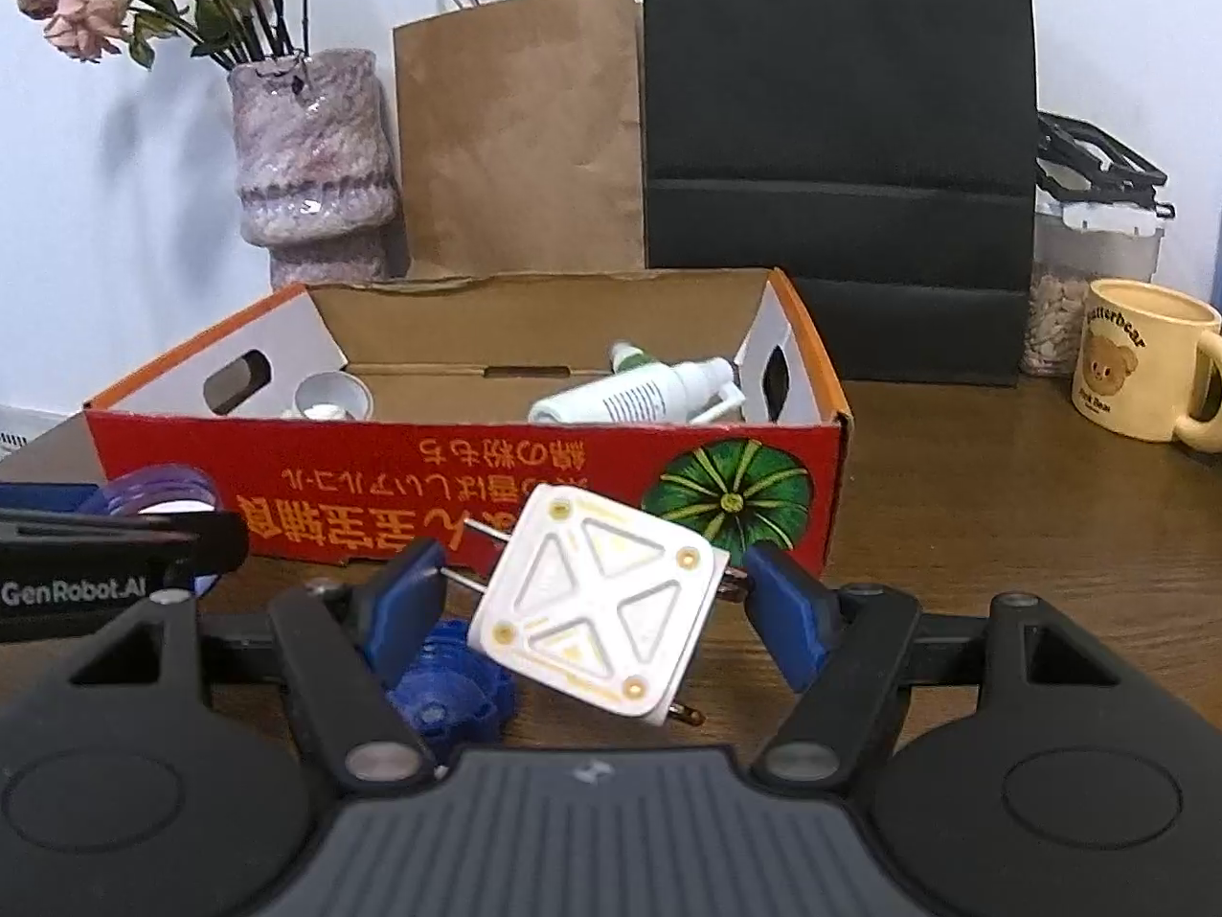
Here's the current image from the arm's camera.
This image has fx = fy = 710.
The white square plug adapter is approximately 3.9 centimetres in width.
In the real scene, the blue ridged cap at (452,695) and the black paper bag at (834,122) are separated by 37.5 centimetres, point to point.
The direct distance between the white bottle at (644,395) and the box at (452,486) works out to 7.7 centimetres.
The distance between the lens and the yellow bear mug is 31.6 centimetres.
